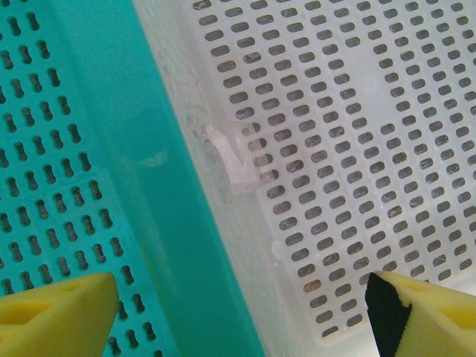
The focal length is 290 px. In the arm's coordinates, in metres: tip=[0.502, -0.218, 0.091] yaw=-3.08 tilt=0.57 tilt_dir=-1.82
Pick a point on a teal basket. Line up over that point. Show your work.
Teal basket: pixel (101, 195)
Going straight down, the gripper lands at: (216, 254)
Gap right in the picture ≈ -0.060 m
Gap up in the picture ≈ 0.033 m
Picture right, in the arm's axes = (cos(yaw), sin(yaw)) = (cos(-3.08), sin(-3.08)) = (-0.998, -0.062)
Picture up, in the arm's axes = (-sin(yaw), cos(yaw)) = (0.062, -0.998)
Move = gap right × picture right + gap up × picture up = -0.060 × (-0.998, -0.062) + 0.033 × (0.062, -0.998) = (0.062, -0.029) m
Goal = tip + move = (0.502, -0.218) + (0.062, -0.029) = (0.564, -0.247) m
Distance to move = √(0.062² + (-0.029)²) = 0.068 m
Lined up before the move (within 0.02 m)? 0.068 ≥ 0.02, so no
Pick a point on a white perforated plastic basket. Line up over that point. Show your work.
White perforated plastic basket: pixel (354, 92)
Going straight down, the gripper lands at: (216, 254)
Gap right in the picture ≈ 0.083 m
Gap up in the picture ≈ 0.092 m
Picture right, in the arm's axes = (cos(yaw), sin(yaw)) = (cos(-3.08), sin(-3.08)) = (-0.998, -0.062)
Picture up, in the arm's axes = (-sin(yaw), cos(yaw)) = (0.062, -0.998)
Move = gap right × picture right + gap up × picture up = 0.083 × (-0.998, -0.062) + 0.092 × (0.062, -0.998) = (-0.077, -0.097) m
Goal = tip + move = (0.502, -0.218) + (-0.077, -0.097) = (0.425, -0.315) m
Distance to move = √((-0.077)² + (-0.097)²) = 0.124 m
Lined up before the move (within 0.02 m)? 0.124 ≥ 0.02, so no
